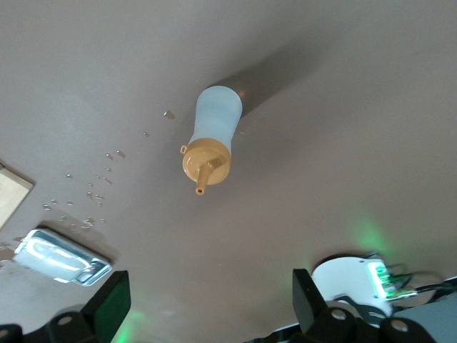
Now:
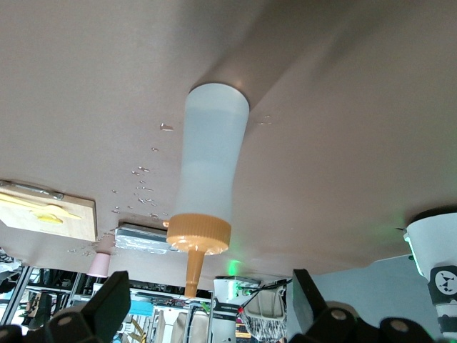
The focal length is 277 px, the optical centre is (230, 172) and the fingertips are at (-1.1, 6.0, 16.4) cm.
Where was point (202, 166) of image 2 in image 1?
[216, 121]
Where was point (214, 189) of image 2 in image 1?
[226, 134]
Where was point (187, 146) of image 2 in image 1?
[203, 113]
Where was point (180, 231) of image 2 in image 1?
[202, 145]
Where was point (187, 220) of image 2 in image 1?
[207, 141]
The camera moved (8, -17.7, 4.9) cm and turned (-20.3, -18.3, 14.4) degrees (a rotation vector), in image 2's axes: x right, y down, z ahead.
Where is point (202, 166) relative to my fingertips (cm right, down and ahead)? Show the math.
Match in image 1: (216, 121)
Lens distortion: small
Corrected for the turn = (216, 121) rotated by (20.3, 18.3, -14.4) degrees = (282, -2)
Parallax in y = -2 − 166 = -168 px
Pixels from centre = -2 − 172 = -174 px
Depth = (focal length × move down − pixels from centre × move ahead) ÷ parallax = (277 × (-17.7) − (-174) × 4.9) ÷ (-168) = (-4902.9 − (-852.6)) ÷ (-168) = -4050.3 ÷ (-168) = 24.1 cm
Right of the camera = (x − centre x) × depth ÷ focal length = (202 − 230) × 24.1 ÷ 277 = -2.4 cm
Down from the camera = (y − centre y) × depth ÷ focal length = (166 − 172) × 24.1 ÷ 277 = -0.5 cm
From the fingertips = (right, down, depth) − fingertips = (-2.4, -0.5, 24.1) − (-1.1, 6.0, 16.4) = (-1.3, -6.5, 7.7) cm
Would the fingertips close on that exact spot? no
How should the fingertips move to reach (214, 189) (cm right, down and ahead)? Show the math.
Match in image 1: (226, 134)
Lens distortion: small
Corrected for the turn = (226, 134) rotated by (20.3, 18.3, -14.4) degrees = (297, 10)
Parallax in y = 10 − 189 = -179 px
Pixels from centre = 10 − 172 = -162 px
Depth = (focal length × move down − pixels from centre × move ahead) ÷ parallax = (277 × (-17.7) − (-162) × 4.9) ÷ (-179) = (-4902.9 − (-793.8)) ÷ (-179) = -4109.1 ÷ (-179) = 23.0 cm
Right of the camera = (x − centre x) × depth ÷ focal length = (214 − 230) × 23.0 ÷ 277 = -1.3 cm
Down from the camera = (y − centre y) × depth ÷ focal length = (189 − 172) × 23.0 ÷ 277 = 1.4 cm
From the fingertips = (right, down, depth) − fingertips = (-1.3, 1.4, 23.0) − (-1.1, 6.0, 16.4) = (-0.2, -4.6, 6.6) cm
Would the fingertips close on that exact spot? no
